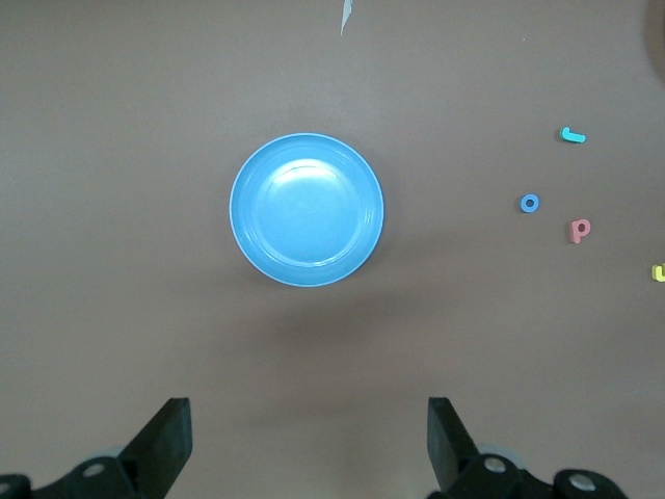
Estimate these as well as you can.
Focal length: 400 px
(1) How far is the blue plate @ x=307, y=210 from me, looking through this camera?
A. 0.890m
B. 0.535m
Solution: B. 0.535m
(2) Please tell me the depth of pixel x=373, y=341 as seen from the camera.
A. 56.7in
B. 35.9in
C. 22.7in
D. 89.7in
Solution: C. 22.7in
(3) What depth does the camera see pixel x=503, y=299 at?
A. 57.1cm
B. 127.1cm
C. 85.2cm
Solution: A. 57.1cm
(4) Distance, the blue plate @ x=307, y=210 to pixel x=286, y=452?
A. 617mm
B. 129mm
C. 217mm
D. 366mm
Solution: D. 366mm
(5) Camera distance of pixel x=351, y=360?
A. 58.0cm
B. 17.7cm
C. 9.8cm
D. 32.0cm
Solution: A. 58.0cm
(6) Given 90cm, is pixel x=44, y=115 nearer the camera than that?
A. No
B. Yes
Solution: B. Yes
